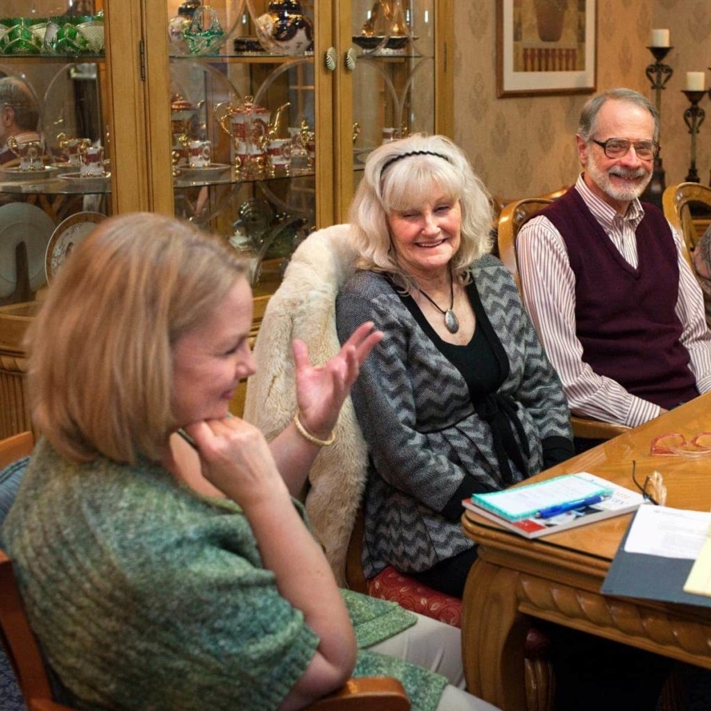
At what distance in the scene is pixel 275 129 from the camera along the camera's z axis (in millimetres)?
3215

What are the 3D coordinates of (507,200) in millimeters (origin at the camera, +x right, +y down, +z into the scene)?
(535, -547, 3834)

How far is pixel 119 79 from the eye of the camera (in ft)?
8.66

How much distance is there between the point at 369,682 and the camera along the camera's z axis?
1.23m

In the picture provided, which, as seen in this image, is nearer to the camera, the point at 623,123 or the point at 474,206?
the point at 474,206

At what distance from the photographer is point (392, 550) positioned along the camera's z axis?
2045 mm

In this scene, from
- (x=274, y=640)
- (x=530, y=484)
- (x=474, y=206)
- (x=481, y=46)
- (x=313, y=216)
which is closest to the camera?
(x=274, y=640)

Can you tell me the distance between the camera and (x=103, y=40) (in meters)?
2.62

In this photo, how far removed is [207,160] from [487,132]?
5.56ft

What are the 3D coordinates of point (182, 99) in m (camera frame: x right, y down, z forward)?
(-0.45, -0.67, 2.84)

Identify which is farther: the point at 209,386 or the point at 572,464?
the point at 572,464

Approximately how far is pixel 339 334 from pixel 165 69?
1009 mm

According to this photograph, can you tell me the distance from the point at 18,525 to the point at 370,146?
2404 mm

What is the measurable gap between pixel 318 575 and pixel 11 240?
5.92 ft

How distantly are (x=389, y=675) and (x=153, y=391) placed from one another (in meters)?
0.53

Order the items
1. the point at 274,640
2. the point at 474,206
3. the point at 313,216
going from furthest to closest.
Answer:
the point at 313,216 > the point at 474,206 > the point at 274,640

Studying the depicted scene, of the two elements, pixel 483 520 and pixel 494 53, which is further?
pixel 494 53

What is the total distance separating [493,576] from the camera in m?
1.54

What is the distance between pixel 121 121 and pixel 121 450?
1697mm

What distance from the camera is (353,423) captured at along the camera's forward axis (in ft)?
6.77

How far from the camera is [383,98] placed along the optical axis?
3.47 meters

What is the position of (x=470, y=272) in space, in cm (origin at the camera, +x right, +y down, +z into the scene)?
(24, -17, 228)

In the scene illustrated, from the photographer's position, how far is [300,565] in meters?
1.22
